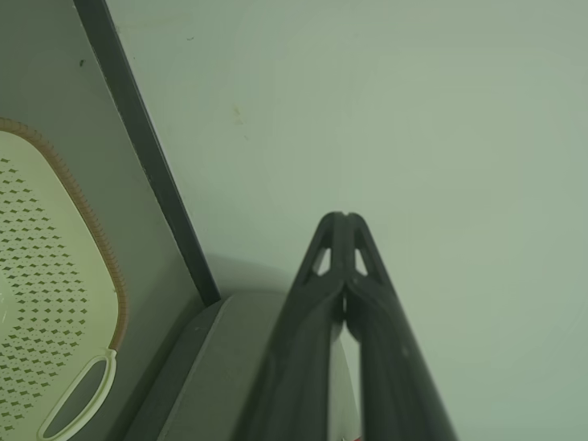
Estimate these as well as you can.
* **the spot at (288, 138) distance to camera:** 639 millimeters
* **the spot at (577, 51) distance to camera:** 460 millimeters
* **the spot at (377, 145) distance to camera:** 620 millimeters
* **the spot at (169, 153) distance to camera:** 702 millimeters
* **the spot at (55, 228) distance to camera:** 419 millimeters
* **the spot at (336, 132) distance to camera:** 623 millimeters
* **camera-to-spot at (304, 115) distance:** 617 millimeters
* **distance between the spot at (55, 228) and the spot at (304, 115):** 371 millimeters
